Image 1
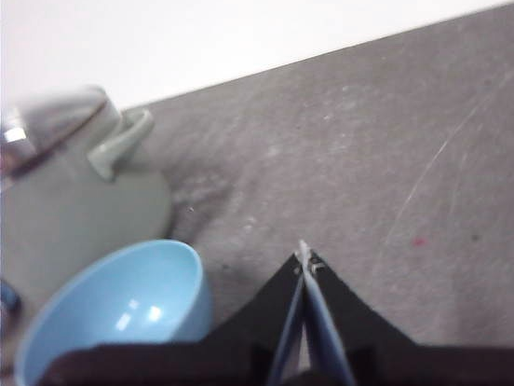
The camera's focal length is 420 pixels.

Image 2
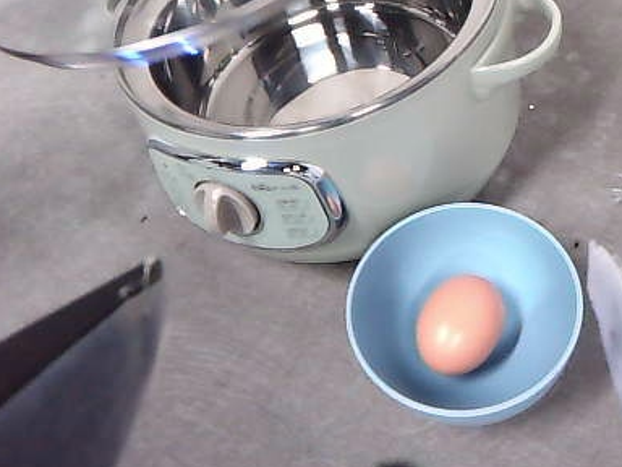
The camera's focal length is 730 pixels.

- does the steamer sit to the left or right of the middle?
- Right.
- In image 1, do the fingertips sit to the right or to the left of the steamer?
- Right.
